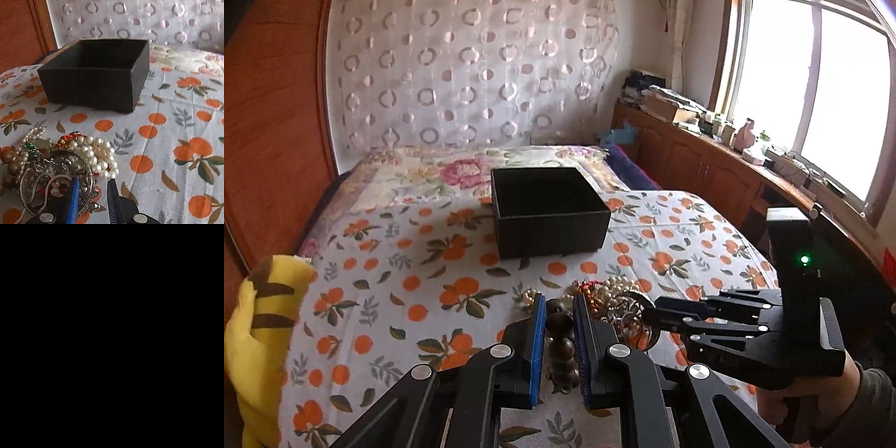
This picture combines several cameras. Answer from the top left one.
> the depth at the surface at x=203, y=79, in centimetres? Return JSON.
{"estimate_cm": 27.0}
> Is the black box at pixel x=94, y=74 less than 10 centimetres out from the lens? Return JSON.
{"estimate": false}
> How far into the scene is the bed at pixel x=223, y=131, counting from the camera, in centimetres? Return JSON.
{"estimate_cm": 17.8}
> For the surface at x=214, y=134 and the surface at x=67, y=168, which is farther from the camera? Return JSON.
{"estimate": "surface at x=214, y=134"}
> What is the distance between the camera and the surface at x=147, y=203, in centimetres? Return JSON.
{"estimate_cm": 12.5}
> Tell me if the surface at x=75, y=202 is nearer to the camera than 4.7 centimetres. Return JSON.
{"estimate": false}
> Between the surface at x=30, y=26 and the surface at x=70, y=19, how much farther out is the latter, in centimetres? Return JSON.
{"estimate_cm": 91.1}
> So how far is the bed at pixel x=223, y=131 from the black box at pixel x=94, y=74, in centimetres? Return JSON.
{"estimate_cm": 16.3}
